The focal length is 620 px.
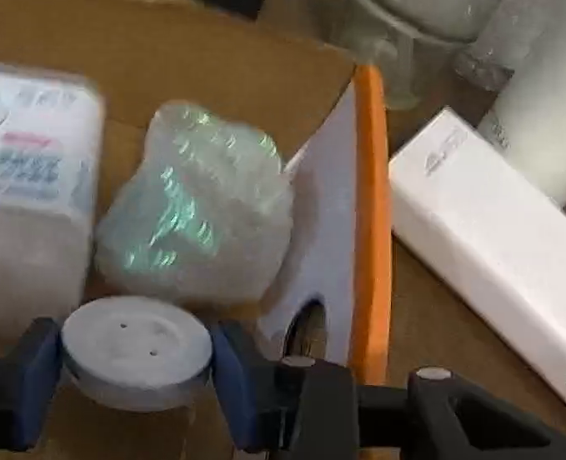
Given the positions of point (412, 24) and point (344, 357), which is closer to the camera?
point (344, 357)

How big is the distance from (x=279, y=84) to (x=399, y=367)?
0.368ft

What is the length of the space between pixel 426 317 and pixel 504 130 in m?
0.101

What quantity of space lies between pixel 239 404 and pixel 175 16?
5.43 inches

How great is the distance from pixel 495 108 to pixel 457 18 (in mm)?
51

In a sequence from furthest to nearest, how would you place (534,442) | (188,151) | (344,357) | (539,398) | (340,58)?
(539,398), (340,58), (188,151), (344,357), (534,442)

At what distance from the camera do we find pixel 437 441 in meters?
0.078

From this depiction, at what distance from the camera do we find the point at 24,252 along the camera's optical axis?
0.157 metres

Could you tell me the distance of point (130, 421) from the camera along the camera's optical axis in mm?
176

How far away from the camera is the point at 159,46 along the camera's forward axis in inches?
8.01

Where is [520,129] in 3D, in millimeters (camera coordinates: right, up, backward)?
(113, 44, -274)

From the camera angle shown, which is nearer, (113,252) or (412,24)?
(113,252)

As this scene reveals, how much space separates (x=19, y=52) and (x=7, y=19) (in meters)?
0.014

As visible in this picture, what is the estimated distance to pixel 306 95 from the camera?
0.711ft

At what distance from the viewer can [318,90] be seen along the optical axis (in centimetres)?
21.4

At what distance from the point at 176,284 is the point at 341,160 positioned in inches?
2.62

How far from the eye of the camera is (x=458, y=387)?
0.092 m

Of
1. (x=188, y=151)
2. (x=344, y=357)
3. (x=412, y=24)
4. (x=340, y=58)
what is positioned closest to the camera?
(x=344, y=357)

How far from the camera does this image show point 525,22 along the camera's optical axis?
295mm

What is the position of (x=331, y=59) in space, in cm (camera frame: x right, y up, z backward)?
(1.8, 5.7, -20.4)

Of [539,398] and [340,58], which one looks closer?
[340,58]

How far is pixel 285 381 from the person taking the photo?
0.103 metres

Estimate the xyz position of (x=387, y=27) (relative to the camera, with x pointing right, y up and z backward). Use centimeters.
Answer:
(5.2, 9.2, -27.7)
